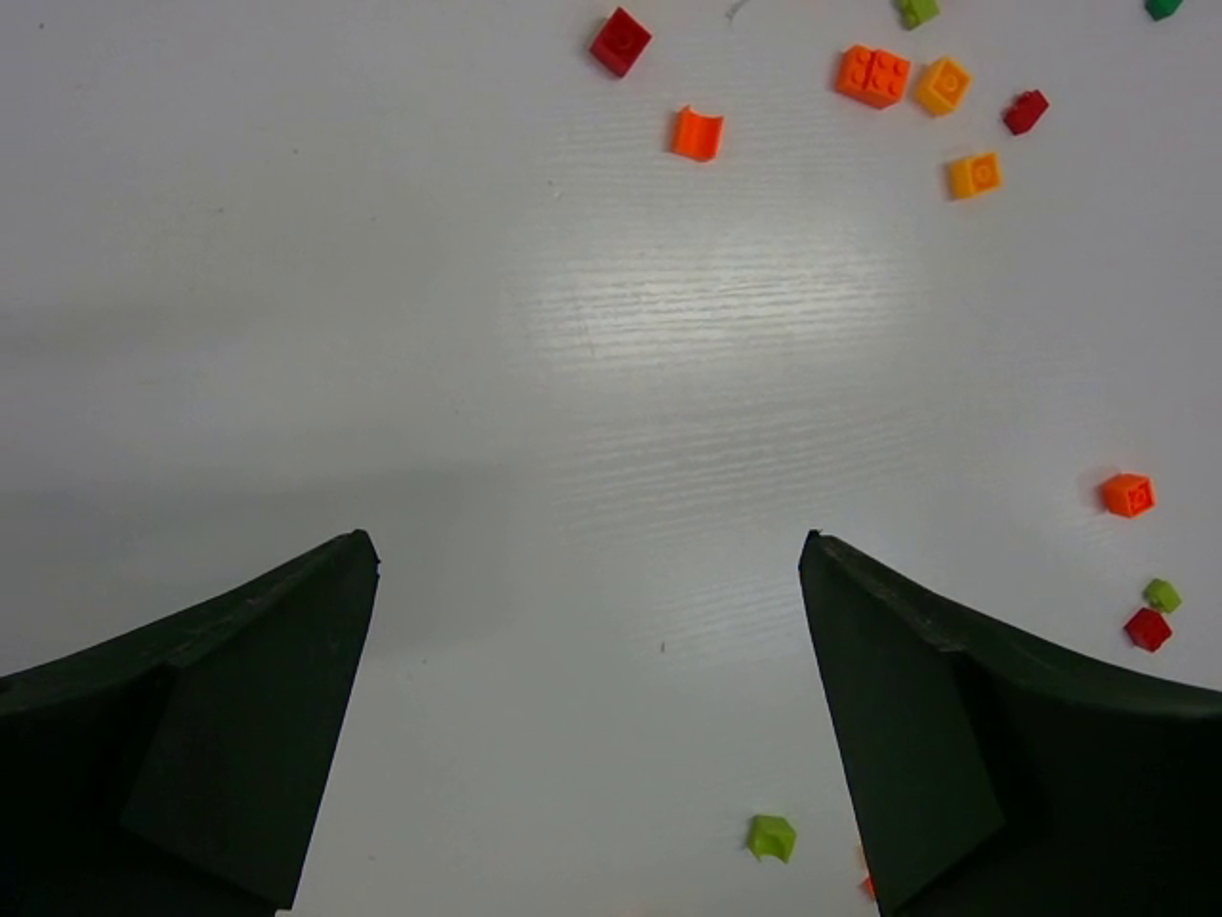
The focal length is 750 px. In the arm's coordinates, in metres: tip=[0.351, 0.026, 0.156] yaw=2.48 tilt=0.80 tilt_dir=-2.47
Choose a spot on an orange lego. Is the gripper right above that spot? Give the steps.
Orange lego: pixel (871, 77)
Going straight down, the gripper lands at: (510, 470)
Offset right in the picture ≈ 0.145 m
Offset up in the picture ≈ 0.154 m
Picture right, in the arm's axes = (cos(yaw), sin(yaw)) = (cos(2.48), sin(2.48)) = (-0.789, 0.614)
Picture up, in the arm's axes = (-sin(yaw), cos(yaw)) = (-0.614, -0.789)
Move = offset right × picture right + offset up × picture up = 0.145 × (-0.789, 0.614) + 0.154 × (-0.614, -0.789) = (-0.209, -0.032) m
New position = tip + move = (0.351, 0.026) + (-0.209, -0.032) = (0.142, -0.006) m
Distance to move = √((-0.209)² + (-0.032)²) = 0.211 m
Lined up (within 0.02 m)? 0.211 ≥ 0.02, so no
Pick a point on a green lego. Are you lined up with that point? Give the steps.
Green lego: pixel (770, 839)
Going straight down, the gripper lands at: (510, 470)
Offset right in the picture ≈ 0.116 m
Offset up in the picture ≈ -0.177 m
Picture right, in the arm's axes = (cos(yaw), sin(yaw)) = (cos(2.48), sin(2.48)) = (-0.789, 0.614)
Picture up, in the arm's axes = (-sin(yaw), cos(yaw)) = (-0.614, -0.789)
Move = offset right × picture right + offset up × picture up = 0.116 × (-0.789, 0.614) + (-0.177) × (-0.614, -0.789) = (0.017, 0.211) m
New position = tip + move = (0.351, 0.026) + (0.017, 0.211) = (0.368, 0.237) m
Distance to move = √(0.017² + 0.211²) = 0.212 m
Lined up (within 0.02 m)? 0.212 ≥ 0.02, so no
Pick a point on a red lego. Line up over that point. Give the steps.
Red lego: pixel (1028, 106)
Going straight down, the gripper lands at: (510, 470)
Offset right in the picture ≈ 0.226 m
Offset up in the picture ≈ 0.152 m
Picture right, in the arm's axes = (cos(yaw), sin(yaw)) = (cos(2.48), sin(2.48)) = (-0.789, 0.614)
Picture up, in the arm's axes = (-sin(yaw), cos(yaw)) = (-0.614, -0.789)
Move = offset right × picture right + offset up × picture up = 0.226 × (-0.789, 0.614) + 0.152 × (-0.614, -0.789) = (-0.272, 0.019) m
New position = tip + move = (0.351, 0.026) + (-0.272, 0.019) = (0.079, 0.045) m
Distance to move = √((-0.272)² + 0.019²) = 0.273 m
Lined up to begin with (within 0.02 m)? 0.273 ≥ 0.02, so no
